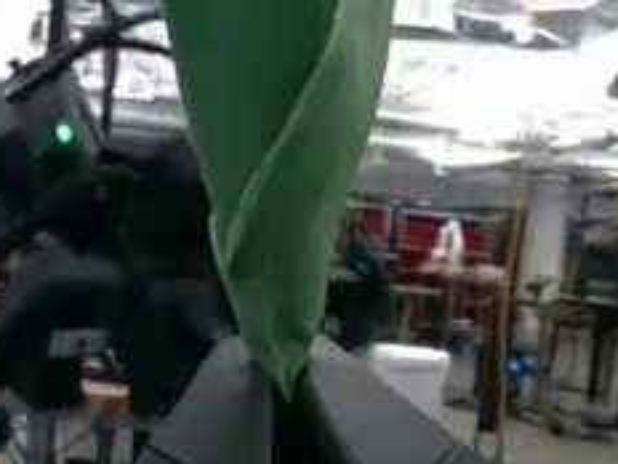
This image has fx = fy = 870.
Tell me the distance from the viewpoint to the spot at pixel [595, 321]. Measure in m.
about 5.524 m
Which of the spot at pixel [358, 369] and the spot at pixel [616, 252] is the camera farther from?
the spot at pixel [616, 252]
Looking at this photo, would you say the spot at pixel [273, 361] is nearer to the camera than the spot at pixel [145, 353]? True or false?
true
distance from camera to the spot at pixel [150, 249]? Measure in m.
about 0.391 m
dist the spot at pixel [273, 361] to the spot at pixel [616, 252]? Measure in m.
about 5.748 m
